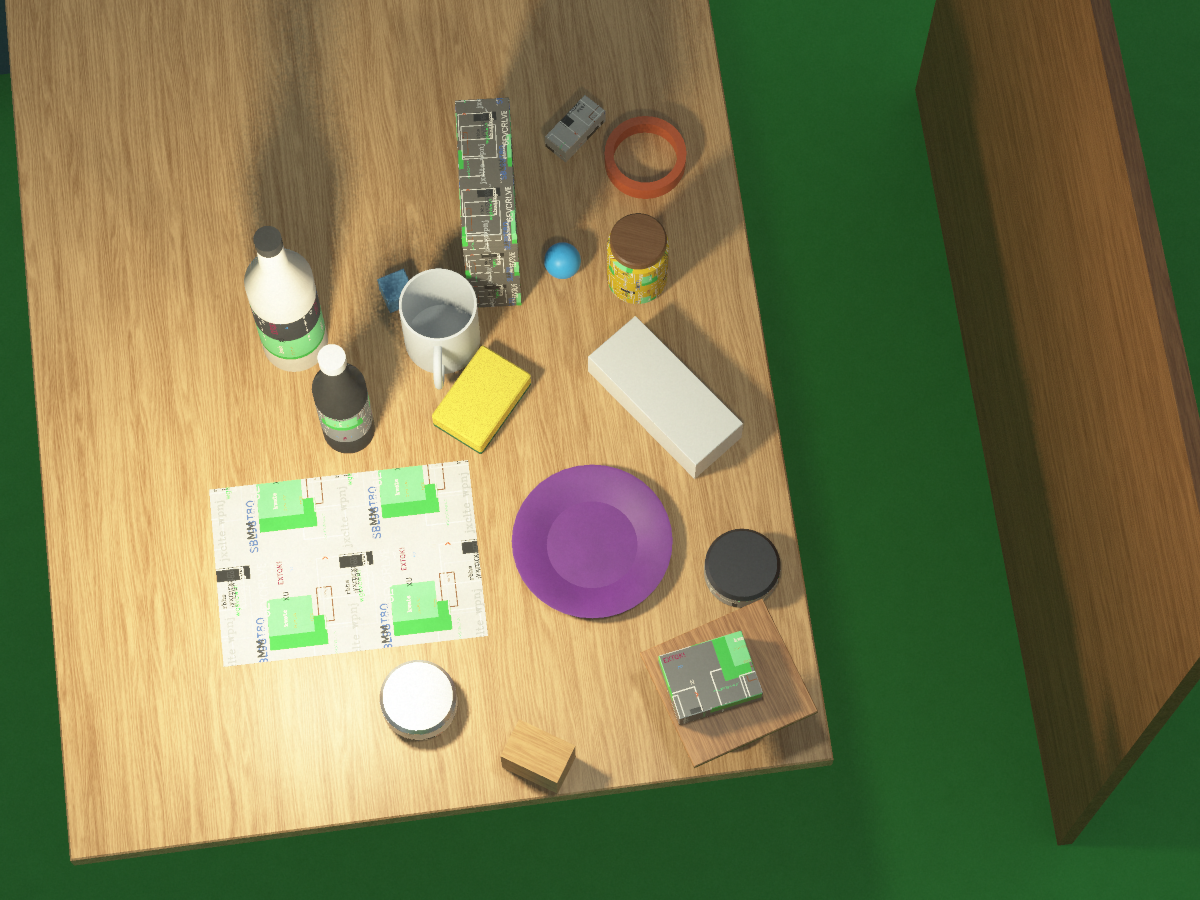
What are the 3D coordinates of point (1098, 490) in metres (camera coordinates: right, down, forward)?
(0.570, 0.046, 3.320)

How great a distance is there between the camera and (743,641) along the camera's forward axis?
3.106 meters

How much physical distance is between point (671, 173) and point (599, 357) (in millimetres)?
257

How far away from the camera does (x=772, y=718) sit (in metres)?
3.107

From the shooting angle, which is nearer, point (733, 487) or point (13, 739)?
point (733, 487)

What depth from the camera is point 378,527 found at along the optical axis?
3300 mm

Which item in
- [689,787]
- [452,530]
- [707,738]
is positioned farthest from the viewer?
[689,787]

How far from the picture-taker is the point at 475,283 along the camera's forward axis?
3318 mm

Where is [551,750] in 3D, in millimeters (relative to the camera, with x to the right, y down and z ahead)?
(-53, 327, 3160)

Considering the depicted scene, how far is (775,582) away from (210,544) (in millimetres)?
641

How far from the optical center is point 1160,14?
4.256 meters

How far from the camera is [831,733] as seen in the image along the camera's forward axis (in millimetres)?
3903

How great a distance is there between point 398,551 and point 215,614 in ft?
0.712

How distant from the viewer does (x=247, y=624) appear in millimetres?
3263

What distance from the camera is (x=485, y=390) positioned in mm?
3322

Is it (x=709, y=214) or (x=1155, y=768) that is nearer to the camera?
(x=709, y=214)

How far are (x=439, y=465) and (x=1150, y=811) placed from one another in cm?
116.3
